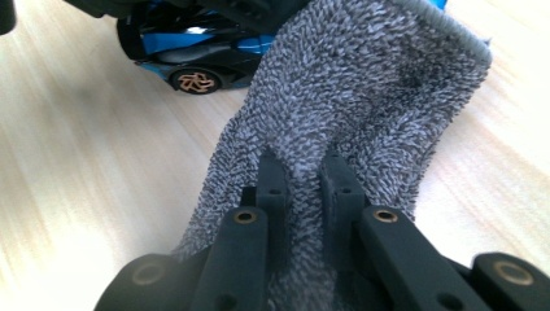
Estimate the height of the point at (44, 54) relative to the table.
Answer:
0 mm
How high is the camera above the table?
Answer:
123 mm
